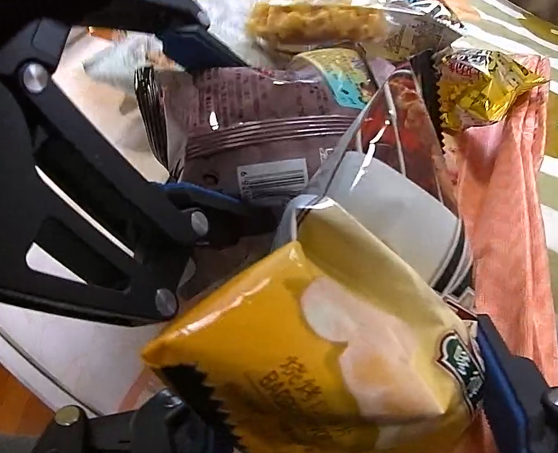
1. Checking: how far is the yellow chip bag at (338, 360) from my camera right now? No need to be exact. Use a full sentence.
The distance from the camera to the yellow chip bag at (338, 360) comes out to 8 cm.
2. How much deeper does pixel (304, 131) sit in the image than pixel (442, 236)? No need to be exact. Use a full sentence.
From the camera, pixel (304, 131) is more distant than pixel (442, 236) by 5 cm.
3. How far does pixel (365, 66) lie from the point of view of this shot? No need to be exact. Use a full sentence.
Relative to the camera, pixel (365, 66) sits at a depth of 18 cm.
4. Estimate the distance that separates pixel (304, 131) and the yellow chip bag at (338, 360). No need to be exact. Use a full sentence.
The yellow chip bag at (338, 360) lies at a distance from pixel (304, 131) of about 10 cm.
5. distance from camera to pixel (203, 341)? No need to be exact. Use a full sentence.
Looking through the camera, pixel (203, 341) is about 7 cm away.
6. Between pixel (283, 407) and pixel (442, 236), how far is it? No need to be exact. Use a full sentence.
As the crow flies, pixel (442, 236) to pixel (283, 407) is 7 cm.
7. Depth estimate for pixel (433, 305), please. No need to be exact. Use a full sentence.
The camera is separated from pixel (433, 305) by 9 cm.
